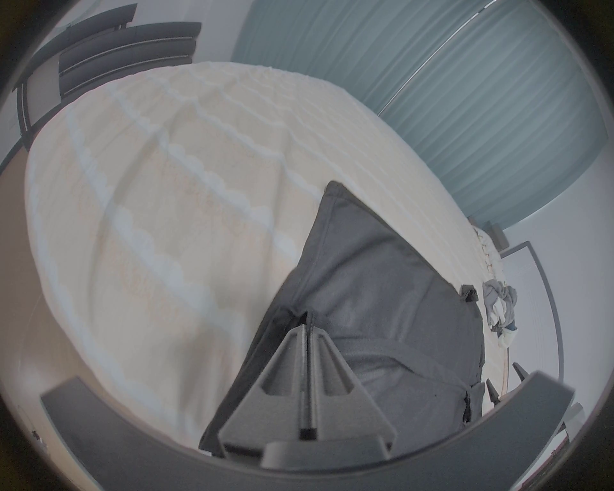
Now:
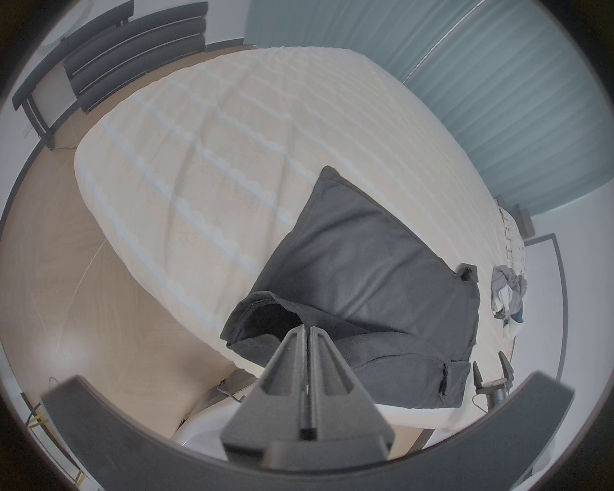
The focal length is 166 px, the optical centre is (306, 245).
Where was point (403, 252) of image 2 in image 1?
[421, 282]
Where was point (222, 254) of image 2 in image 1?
[182, 310]
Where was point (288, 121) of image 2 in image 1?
[281, 129]
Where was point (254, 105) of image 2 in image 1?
[241, 109]
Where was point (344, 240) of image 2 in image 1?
[367, 275]
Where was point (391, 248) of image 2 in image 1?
[411, 279]
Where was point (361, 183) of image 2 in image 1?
[368, 205]
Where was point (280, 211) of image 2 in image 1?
[278, 235]
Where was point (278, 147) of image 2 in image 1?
[271, 153]
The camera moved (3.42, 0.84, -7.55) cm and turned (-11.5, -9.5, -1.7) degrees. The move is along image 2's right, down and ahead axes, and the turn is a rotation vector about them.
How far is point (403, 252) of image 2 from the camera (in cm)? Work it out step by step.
Same point in image 1: (421, 282)
Lens distortion: too large to triangulate
Estimated depth ~ 26.5 cm
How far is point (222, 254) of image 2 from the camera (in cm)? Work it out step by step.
Same point in image 1: (182, 310)
Lens distortion: too large to triangulate
Estimated depth ~ 17.6 cm
